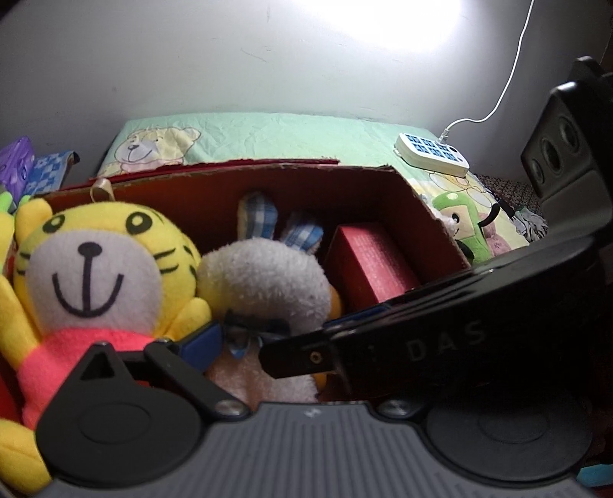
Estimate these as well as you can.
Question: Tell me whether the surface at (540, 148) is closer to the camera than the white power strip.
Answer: Yes

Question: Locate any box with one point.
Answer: (429, 214)

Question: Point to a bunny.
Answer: (264, 279)

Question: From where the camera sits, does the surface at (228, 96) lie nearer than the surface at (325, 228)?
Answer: No

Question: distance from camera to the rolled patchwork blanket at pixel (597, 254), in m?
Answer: This image doesn't seem to have a rolled patchwork blanket in it.

